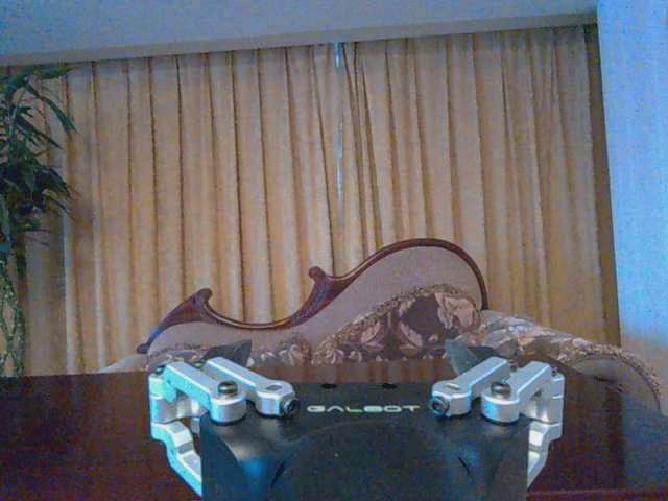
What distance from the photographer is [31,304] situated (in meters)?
2.567

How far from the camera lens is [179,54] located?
254.5 cm

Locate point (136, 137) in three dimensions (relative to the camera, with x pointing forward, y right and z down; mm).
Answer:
(2574, -1226, -738)

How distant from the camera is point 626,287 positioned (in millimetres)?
2011

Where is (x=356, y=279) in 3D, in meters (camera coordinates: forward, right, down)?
(2.005, 0.131, 0.126)

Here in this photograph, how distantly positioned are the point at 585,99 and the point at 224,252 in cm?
241.6

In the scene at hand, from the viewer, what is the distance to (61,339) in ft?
8.397

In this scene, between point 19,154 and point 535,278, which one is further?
point 535,278

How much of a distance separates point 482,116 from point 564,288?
117.8 cm

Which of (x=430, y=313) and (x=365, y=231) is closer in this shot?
(x=430, y=313)

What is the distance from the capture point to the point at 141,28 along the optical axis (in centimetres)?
215.4

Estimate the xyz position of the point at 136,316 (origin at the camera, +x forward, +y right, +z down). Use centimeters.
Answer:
(257.7, -122.6, 40.1)

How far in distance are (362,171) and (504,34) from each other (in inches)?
49.15

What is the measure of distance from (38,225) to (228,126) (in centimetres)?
119.2

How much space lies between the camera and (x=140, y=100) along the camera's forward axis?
2.578 meters

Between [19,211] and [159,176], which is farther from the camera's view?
[159,176]

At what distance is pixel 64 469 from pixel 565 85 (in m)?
3.015

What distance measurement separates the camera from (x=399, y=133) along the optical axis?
2558 mm

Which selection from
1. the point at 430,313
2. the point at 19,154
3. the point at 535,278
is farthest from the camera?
the point at 535,278

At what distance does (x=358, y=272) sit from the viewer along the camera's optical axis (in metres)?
2.012

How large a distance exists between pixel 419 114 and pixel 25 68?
2.474 metres

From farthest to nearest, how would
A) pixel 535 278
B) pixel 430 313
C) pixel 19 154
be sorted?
pixel 535 278, pixel 19 154, pixel 430 313

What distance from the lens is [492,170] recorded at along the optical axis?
2.531 meters
